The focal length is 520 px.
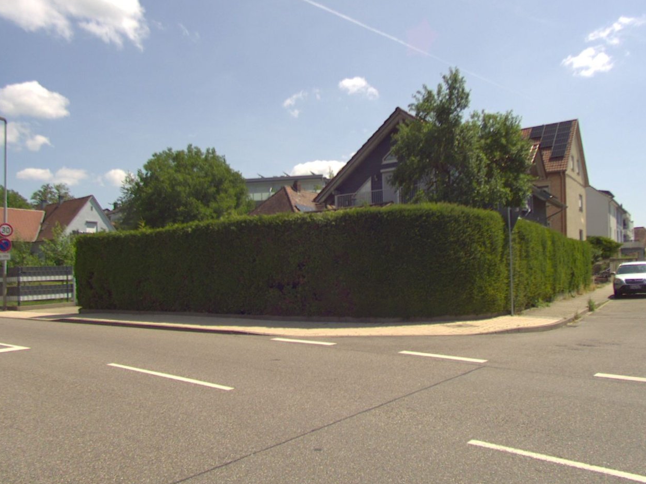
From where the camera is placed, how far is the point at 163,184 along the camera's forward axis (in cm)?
5820

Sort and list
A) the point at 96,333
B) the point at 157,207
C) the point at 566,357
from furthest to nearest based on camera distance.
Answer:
the point at 157,207 > the point at 96,333 > the point at 566,357

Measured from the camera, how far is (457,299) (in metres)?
13.6

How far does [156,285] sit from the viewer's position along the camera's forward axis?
15799mm

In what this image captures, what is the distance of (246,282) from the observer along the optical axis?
543 inches

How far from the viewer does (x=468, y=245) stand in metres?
13.9

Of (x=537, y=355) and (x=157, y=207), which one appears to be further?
(x=157, y=207)

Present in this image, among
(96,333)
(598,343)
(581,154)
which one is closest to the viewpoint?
(598,343)

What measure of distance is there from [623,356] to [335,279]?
21.5 feet

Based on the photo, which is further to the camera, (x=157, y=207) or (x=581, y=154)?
(x=157, y=207)

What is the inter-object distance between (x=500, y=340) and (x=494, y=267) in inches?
177

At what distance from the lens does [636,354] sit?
8.62 meters

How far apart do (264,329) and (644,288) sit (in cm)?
2012

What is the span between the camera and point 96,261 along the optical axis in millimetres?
17640

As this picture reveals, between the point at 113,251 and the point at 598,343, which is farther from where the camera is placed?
the point at 113,251

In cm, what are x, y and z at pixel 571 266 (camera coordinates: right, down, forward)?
(1184, 117, 2508)

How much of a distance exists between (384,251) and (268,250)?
9.80ft

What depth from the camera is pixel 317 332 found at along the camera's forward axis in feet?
37.9

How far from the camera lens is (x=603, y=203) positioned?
210 ft

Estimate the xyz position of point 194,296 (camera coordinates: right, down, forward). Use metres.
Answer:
(-3.70, 1.54, 14.79)

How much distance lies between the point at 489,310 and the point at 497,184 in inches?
307

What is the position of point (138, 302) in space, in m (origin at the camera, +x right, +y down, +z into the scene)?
(-5.87, 1.87, 16.25)

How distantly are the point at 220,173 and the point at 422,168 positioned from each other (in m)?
47.5
